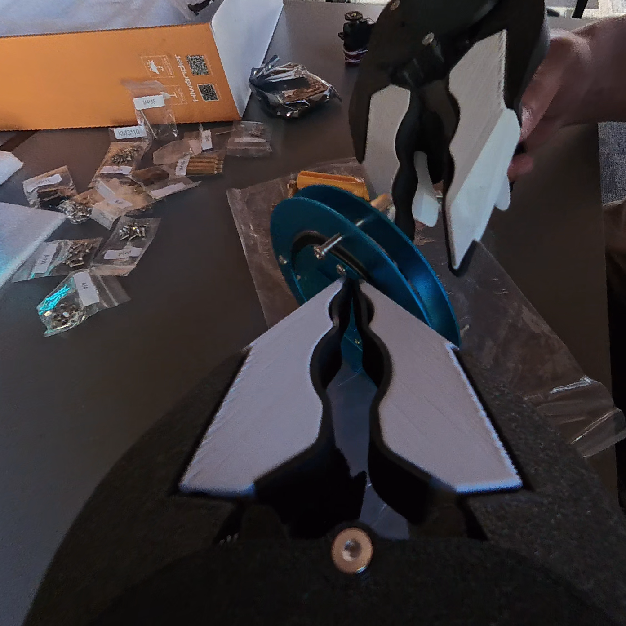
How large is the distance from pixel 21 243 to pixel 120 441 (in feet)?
0.696

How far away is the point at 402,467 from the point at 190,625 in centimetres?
3.9

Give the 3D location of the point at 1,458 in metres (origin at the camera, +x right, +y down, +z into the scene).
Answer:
(-0.180, 0.086, 0.237)

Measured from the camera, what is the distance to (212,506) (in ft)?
0.207

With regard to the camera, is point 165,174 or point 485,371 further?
point 165,174

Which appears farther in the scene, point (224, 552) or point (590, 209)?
point (590, 209)

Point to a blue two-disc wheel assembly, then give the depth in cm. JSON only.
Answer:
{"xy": [360, 253], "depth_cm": 13.6}

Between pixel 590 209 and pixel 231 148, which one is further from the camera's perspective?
pixel 231 148

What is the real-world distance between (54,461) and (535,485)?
0.260 metres

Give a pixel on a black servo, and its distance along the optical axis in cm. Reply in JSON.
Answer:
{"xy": [353, 38], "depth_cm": 42.4}

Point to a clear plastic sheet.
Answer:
[514,332]

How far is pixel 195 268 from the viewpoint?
0.298 metres

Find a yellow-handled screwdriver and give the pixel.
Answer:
(328, 181)

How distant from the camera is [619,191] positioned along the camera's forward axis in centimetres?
124.0

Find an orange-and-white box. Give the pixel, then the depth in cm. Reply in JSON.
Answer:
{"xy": [80, 71], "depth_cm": 38.3}

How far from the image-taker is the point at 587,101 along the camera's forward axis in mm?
244

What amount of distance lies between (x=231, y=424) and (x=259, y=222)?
0.259 meters

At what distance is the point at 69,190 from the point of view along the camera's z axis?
14.66 inches

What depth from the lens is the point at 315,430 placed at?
0.242 ft

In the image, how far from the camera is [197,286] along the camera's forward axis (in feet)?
0.944

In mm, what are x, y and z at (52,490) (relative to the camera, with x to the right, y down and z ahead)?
(-143, 99, 222)

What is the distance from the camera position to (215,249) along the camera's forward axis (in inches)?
12.10
